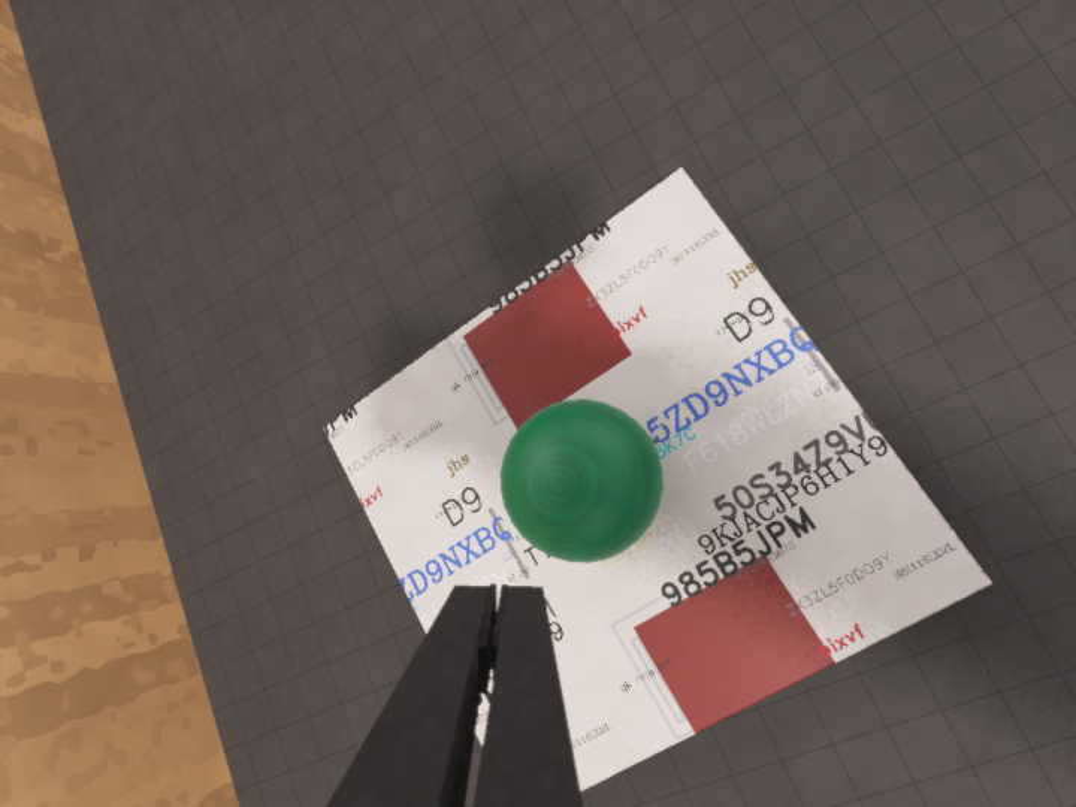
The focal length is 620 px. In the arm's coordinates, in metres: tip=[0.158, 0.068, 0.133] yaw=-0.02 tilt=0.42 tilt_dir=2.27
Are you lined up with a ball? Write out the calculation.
Ball: at (582, 480)
Going straight down, the gripper lands at: (605, 539)
Error right in the image ≈ -0.006 m
Error up in the image ≈ 0.022 m
Image right, in the arm's axes = (cos(yaw), sin(yaw)) = (cos(-0.02), sin(-0.02)) = (1.000, -0.020)
Image up, in the arm's axes = (-sin(yaw), cos(yaw)) = (0.020, 1.000)
Move = error right * image right + error up * image up = -0.006 * (1.000, -0.020) + 0.022 * (0.020, 1.000) = (-0.006, 0.022) m
New position = tip + move = (0.158, 0.068) + (-0.006, 0.022) = (0.152, 0.090) m
Distance to move = sqrt((-0.006)^2 + 0.022^2) = 0.023 m
Lined up (within 0.02 m)? 0.023 >= 0.02, so no
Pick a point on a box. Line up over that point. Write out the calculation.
Box: at (744, 502)
Going straight down, the gripper lands at: (605, 539)
Error right in the image ≈ 0.050 m
Error up in the image ≈ 0.011 m
Image right, in the arm's axes = (cos(yaw), sin(yaw)) = (cos(-0.02), sin(-0.02)) = (1.000, -0.020)
Image up, in the arm's axes = (-sin(yaw), cos(yaw)) = (0.020, 1.000)
Move = error right * image right + error up * image up = 0.050 * (1.000, -0.020) + 0.011 * (0.020, 1.000) = (0.050, 0.010) m
New position = tip + move = (0.158, 0.068) + (0.050, 0.010) = (0.208, 0.078) m
Distance to move = sqrt(0.050^2 + 0.010^2) = 0.051 m
Already lined up (within 0.02 m)? 0.051 >= 0.02, so no
